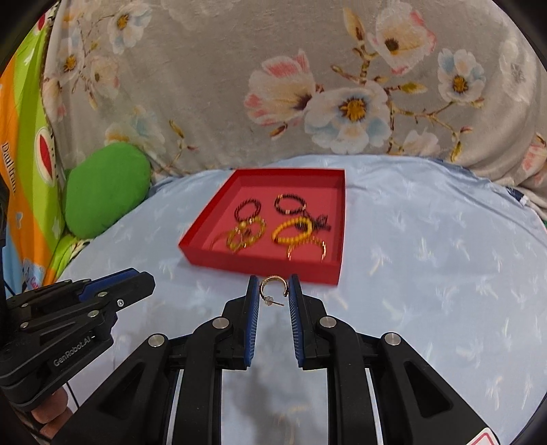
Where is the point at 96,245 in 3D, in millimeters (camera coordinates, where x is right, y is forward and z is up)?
(-486, 424, -41)

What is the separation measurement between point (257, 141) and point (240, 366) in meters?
0.560

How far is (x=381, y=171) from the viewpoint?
41.3 centimetres

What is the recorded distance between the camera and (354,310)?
23.4 cm

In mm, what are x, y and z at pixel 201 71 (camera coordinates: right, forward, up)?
(-177, 381, 381)

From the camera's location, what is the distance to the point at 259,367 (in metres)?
0.199

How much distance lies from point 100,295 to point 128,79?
625mm

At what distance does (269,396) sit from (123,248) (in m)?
0.427

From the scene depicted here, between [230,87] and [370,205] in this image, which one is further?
[230,87]

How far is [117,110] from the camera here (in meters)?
0.455

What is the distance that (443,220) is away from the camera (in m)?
0.318

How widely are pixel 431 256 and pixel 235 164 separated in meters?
0.554

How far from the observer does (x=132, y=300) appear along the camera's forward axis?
0.372 ft

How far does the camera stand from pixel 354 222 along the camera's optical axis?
1.153 ft

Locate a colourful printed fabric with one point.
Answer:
(24, 171)

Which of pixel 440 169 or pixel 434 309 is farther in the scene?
pixel 440 169

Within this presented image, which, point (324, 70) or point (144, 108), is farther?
point (144, 108)

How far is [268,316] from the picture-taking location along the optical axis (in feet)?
0.814
